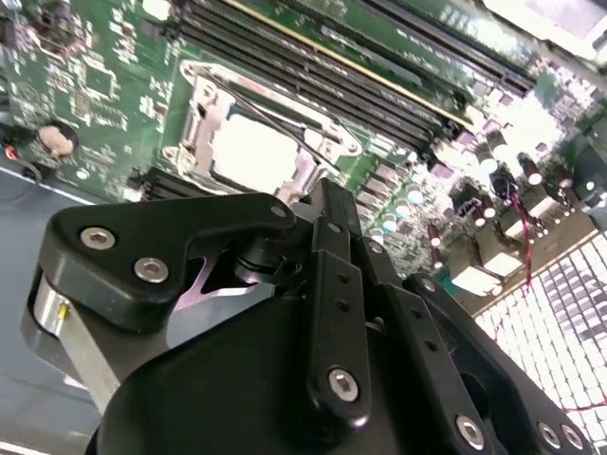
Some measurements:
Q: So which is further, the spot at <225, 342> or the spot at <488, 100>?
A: spot at <488, 100>
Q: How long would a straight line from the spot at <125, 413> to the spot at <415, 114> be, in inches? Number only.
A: 7.0
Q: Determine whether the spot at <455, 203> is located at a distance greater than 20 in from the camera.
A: No.
